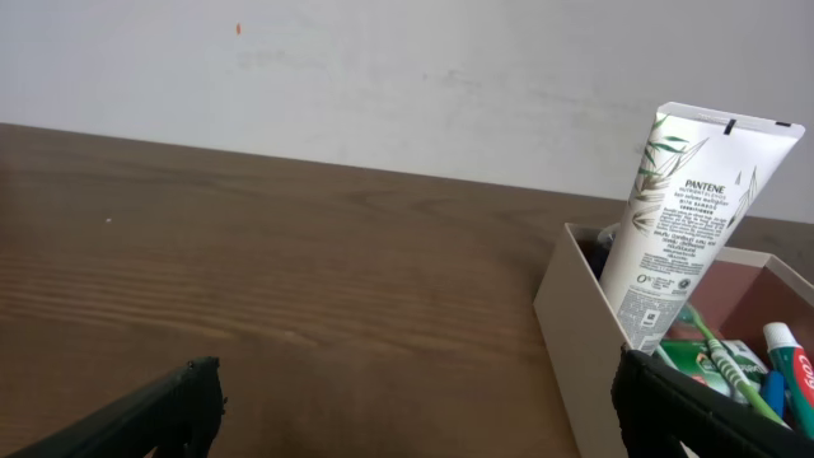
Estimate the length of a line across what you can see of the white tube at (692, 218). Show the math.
Physical span ~ 6.5 cm
Opposite edges: (634, 179), (726, 242)
Span in the image = sqrt((726 - 634)**2 + (242 - 179)**2) = 112 px
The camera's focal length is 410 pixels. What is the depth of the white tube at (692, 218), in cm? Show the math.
Depth = focal length * physical span / span in the image = 410 * 6.5 / 112 = 23.8 cm
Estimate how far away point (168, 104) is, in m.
0.561
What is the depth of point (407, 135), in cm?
59.3
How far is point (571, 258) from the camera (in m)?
0.321
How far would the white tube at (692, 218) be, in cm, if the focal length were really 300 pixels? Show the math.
Depth = focal length * physical span / span in the image = 300 * 6.5 / 112 = 17.4 cm
